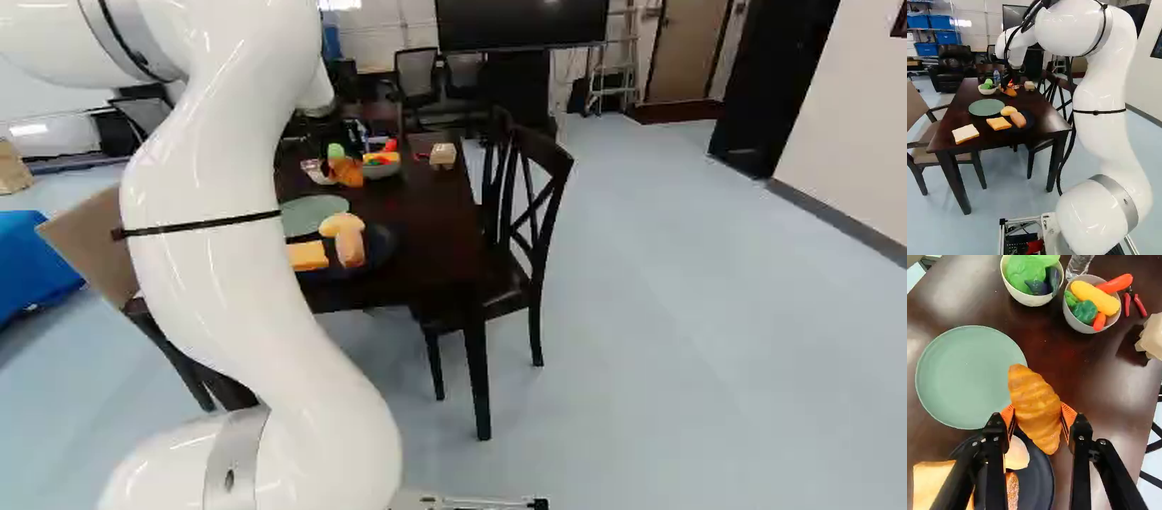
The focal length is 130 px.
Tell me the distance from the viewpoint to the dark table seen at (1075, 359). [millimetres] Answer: 379 mm
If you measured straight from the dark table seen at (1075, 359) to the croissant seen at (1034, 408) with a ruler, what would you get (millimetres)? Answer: 274 mm
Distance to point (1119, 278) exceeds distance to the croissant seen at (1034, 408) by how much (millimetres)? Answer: 178 mm
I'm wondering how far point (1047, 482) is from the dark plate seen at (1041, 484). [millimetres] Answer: 18 mm
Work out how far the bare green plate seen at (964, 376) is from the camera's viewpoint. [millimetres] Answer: 329 mm
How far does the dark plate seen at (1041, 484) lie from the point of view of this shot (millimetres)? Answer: 295 mm
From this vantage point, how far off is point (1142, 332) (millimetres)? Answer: 410 mm
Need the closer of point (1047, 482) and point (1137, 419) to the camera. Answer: point (1047, 482)
